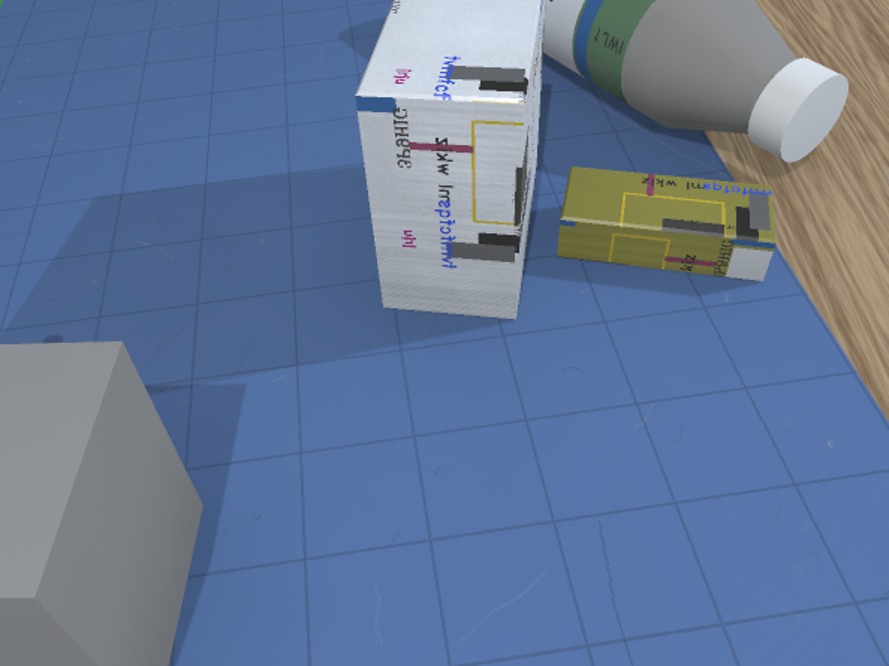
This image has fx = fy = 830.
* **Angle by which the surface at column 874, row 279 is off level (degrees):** 0°
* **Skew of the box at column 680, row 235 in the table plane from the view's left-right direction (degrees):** 12°
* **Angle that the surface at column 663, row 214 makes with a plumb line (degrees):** 90°
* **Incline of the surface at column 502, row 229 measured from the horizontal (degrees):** 90°
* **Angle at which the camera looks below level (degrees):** 49°
